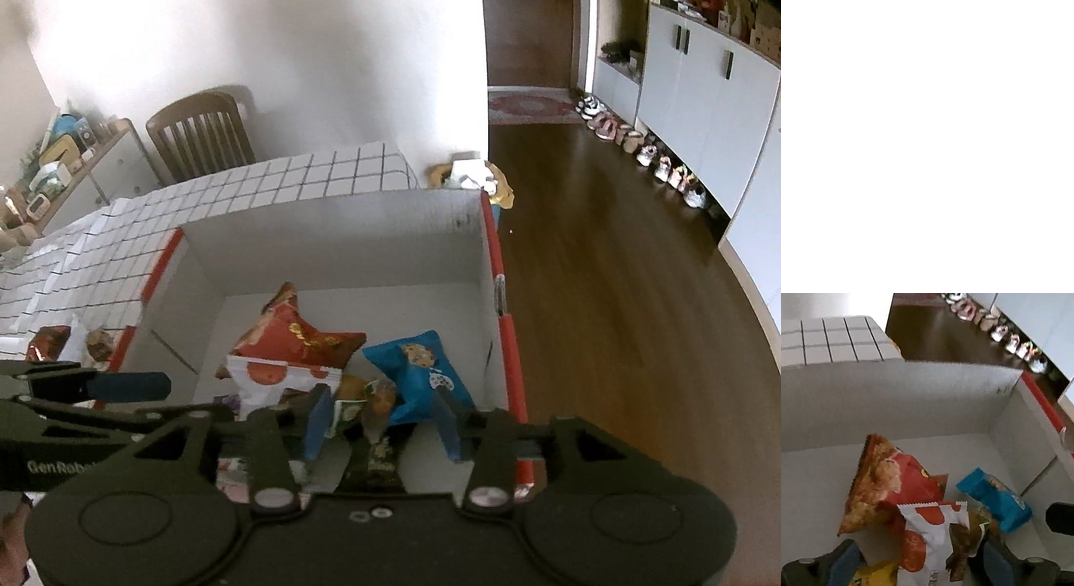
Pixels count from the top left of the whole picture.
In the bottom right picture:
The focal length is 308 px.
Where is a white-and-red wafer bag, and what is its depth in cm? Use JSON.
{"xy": [929, 555], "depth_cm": 20.9}
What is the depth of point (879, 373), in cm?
26.6
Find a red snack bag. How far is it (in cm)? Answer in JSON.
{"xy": [892, 486], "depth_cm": 23.5}
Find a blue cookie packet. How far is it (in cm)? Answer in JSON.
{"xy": [996, 498], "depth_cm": 29.4}
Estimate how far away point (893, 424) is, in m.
0.33
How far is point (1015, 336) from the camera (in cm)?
206.3
